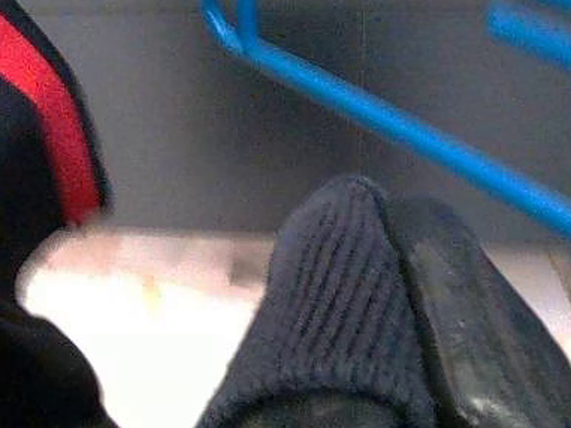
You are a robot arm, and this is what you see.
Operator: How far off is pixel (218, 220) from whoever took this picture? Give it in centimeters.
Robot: 81.1 centimeters
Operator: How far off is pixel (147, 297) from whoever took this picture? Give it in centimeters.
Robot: 104.3 centimeters
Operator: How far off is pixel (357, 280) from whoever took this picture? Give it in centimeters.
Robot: 6.4 centimeters
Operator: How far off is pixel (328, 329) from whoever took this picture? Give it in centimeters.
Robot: 6.0 centimeters
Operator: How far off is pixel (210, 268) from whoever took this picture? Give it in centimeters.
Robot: 108.6 centimeters
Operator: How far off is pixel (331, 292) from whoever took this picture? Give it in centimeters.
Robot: 6.3 centimeters
